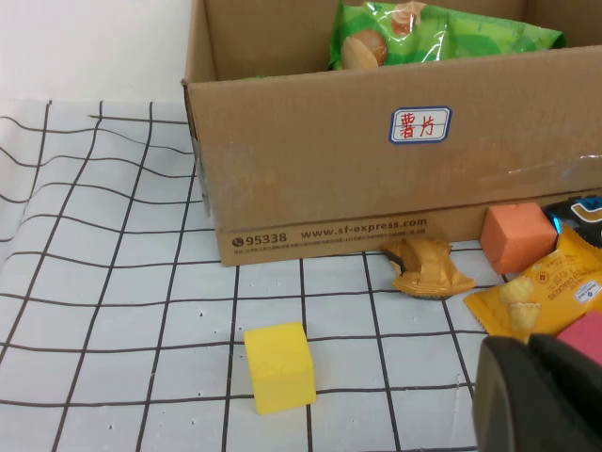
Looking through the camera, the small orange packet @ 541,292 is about 358 mm away.
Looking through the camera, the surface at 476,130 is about 373 mm away.
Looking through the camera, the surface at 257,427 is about 331 mm away.
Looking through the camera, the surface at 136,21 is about 537 mm away.
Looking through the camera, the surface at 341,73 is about 339 mm away.
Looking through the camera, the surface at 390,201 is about 405 mm away.
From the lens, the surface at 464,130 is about 372 mm away.
